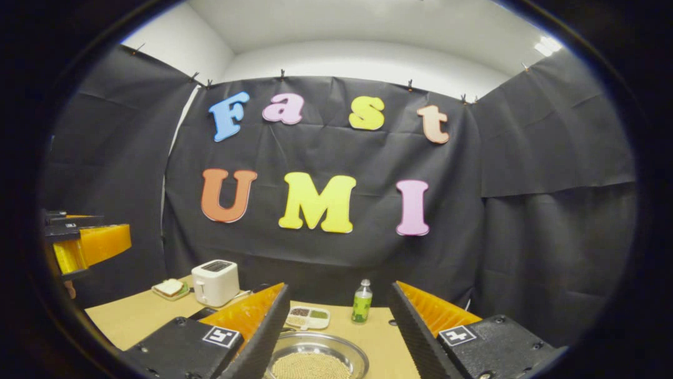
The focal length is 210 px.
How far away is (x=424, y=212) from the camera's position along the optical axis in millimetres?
937

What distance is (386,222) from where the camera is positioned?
936 mm

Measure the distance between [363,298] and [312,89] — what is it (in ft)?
4.260

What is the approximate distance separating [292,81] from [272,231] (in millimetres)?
1070

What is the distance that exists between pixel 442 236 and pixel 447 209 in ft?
0.525

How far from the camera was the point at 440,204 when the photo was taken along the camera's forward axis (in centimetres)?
95.2

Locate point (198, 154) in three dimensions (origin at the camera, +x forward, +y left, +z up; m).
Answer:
(0.894, 0.749, 0.241)

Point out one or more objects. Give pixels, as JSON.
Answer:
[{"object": "table", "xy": [385, 366]}]

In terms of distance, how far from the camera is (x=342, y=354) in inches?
15.32

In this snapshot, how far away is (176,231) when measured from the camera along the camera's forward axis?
81.4cm

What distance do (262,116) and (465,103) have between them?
1.391 meters

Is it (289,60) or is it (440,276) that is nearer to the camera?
(440,276)

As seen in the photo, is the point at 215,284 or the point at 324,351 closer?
the point at 324,351

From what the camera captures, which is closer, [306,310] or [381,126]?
[306,310]

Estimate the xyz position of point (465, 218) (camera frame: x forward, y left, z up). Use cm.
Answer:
(91.0, -69.8, -15.9)

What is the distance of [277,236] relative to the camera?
924mm

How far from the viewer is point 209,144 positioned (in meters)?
0.930

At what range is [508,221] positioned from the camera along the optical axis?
0.679 metres
